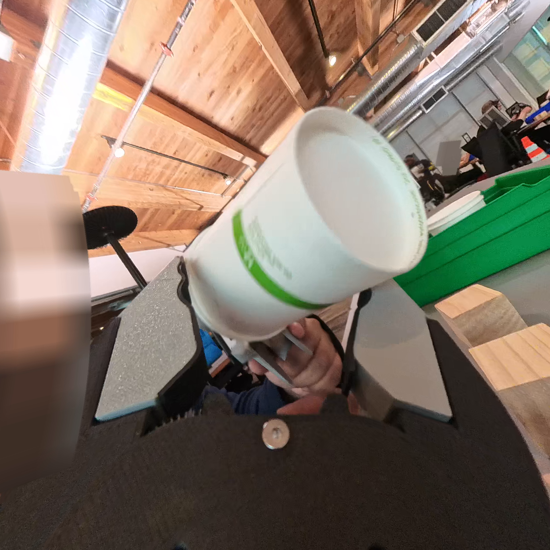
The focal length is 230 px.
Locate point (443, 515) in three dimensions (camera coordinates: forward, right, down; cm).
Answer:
(3.9, 2.9, 4.1)

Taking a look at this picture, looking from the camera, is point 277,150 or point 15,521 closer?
point 15,521

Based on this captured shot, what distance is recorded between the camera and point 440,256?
1.250 ft

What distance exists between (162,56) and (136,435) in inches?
101.73

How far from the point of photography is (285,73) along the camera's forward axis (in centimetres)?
292.9

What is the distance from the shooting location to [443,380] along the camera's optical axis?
0.212ft

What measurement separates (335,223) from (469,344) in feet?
0.916

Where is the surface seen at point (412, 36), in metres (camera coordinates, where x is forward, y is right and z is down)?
(3.492, 2.079, -3.609)

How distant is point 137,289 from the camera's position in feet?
13.423

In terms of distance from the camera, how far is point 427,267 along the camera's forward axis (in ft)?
1.294

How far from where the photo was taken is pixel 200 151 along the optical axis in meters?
3.633

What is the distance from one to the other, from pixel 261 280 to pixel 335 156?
5.2 centimetres

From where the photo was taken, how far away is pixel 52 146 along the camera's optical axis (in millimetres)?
1612

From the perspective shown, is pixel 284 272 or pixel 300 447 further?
pixel 284 272

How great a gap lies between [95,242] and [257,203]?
1.753 meters

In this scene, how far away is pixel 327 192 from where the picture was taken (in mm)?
74

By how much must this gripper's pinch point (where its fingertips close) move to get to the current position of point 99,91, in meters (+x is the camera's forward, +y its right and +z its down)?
(1.744, -1.442, -1.496)

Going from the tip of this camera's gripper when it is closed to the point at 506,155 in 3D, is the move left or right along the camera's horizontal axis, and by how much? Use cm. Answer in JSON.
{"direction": "right", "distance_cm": 166.1}

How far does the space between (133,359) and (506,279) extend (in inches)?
18.05

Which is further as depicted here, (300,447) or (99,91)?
(99,91)

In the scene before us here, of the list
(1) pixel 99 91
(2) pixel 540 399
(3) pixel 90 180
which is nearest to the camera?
(2) pixel 540 399

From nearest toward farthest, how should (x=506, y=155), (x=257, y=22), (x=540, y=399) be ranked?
(x=540, y=399) < (x=506, y=155) < (x=257, y=22)

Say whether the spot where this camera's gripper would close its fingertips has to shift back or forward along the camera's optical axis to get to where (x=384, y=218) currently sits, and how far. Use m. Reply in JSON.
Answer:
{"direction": "back", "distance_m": 0.069}

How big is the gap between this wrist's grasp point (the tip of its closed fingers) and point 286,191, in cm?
8.2

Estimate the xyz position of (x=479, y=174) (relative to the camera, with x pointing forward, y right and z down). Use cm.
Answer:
(466.9, 414.1, -202.6)

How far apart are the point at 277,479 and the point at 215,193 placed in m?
5.380

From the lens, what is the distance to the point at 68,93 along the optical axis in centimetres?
141.7
